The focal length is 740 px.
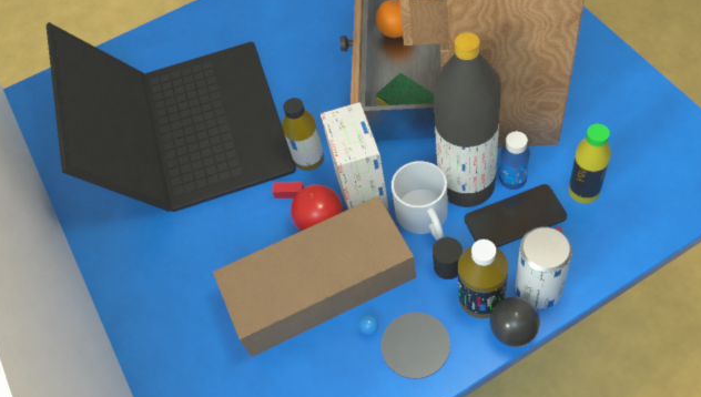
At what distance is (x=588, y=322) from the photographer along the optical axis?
1776 millimetres

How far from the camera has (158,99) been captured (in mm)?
1309

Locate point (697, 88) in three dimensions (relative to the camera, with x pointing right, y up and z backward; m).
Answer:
(1.005, 0.320, -2.104)

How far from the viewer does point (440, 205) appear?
1.070 metres

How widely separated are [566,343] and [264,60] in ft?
3.229

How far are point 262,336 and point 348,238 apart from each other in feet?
0.580

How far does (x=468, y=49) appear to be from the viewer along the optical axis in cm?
88.4

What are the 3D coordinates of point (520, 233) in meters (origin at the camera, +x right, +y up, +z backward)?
(0.250, -0.051, -1.082)

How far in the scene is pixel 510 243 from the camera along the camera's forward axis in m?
1.085

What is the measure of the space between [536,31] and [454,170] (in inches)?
8.76

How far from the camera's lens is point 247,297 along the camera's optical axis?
1019 millimetres

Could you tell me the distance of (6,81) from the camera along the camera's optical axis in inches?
97.17

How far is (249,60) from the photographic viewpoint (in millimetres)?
1333

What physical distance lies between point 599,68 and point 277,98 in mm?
552

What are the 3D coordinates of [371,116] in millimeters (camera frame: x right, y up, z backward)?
(32, 126, -1153)

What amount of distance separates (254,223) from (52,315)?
35.9 centimetres

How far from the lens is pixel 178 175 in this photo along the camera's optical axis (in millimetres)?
1216

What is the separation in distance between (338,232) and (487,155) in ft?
0.770
